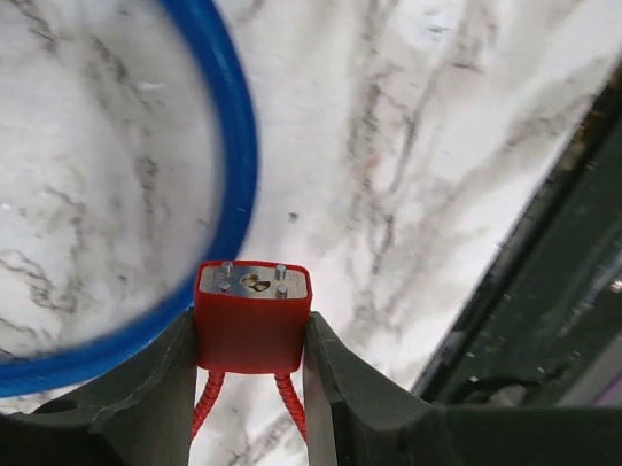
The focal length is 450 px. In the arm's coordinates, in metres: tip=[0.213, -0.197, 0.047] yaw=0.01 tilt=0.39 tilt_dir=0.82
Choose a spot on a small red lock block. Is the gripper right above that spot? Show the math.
Small red lock block: at (250, 303)
Going straight down, the gripper lands at: (253, 322)
Gap right in the image: about -0.005 m
Gap up in the image: about 0.022 m
Image right, in the arm's axes = (cos(yaw), sin(yaw)) = (cos(0.01), sin(0.01)) = (1.000, 0.010)
Image up, in the arm's axes = (-sin(yaw), cos(yaw)) = (-0.010, 1.000)
Move = gap right * image right + gap up * image up = -0.005 * (1.000, 0.010) + 0.022 * (-0.010, 1.000) = (-0.005, 0.022) m
Goal = tip + move = (0.213, -0.197) + (-0.005, 0.022) = (0.208, -0.175) m
Length of the move = sqrt((-0.005)^2 + 0.022^2) = 0.023 m
Lined up (within 0.02 m)? 0.023 >= 0.02, so no
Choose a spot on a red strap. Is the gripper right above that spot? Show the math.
Red strap: at (215, 391)
Going straight down, the gripper lands at: (253, 322)
Gap right in the image: about -0.017 m
Gap up in the image: about -0.012 m
Image right, in the arm's axes = (cos(yaw), sin(yaw)) = (cos(0.01), sin(0.01)) = (1.000, 0.010)
Image up, in the arm's axes = (-sin(yaw), cos(yaw)) = (-0.010, 1.000)
Move = gap right * image right + gap up * image up = -0.017 * (1.000, 0.010) + (-0.012) * (-0.010, 1.000) = (-0.017, -0.012) m
Goal = tip + move = (0.213, -0.197) + (-0.017, -0.012) = (0.196, -0.209) m
Length of the move = sqrt((-0.017)^2 + (-0.012)^2) = 0.021 m
Lined up (within 0.02 m)? 0.021 >= 0.02, so no
